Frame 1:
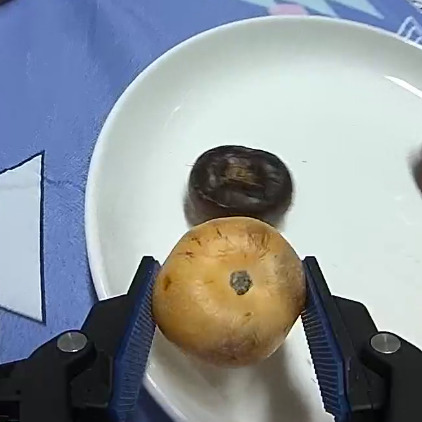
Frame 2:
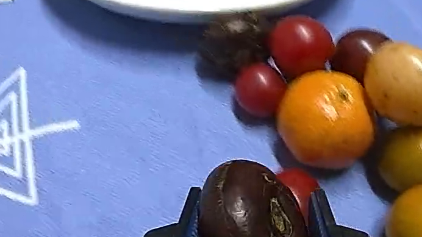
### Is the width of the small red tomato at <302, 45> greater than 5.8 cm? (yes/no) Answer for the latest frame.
No

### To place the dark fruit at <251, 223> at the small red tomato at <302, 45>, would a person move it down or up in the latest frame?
Up

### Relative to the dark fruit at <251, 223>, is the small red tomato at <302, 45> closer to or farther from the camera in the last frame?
Farther

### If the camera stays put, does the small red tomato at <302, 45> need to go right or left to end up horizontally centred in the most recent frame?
Left

